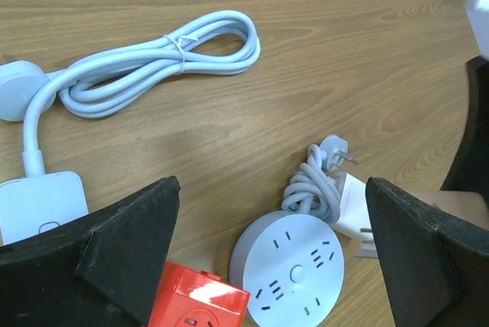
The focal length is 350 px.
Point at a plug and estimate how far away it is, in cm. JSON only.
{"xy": [21, 77], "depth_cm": 20.4}
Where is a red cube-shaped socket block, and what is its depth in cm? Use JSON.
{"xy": [197, 314], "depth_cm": 21.3}
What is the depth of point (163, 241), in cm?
13.3
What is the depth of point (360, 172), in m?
0.407
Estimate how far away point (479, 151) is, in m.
0.215
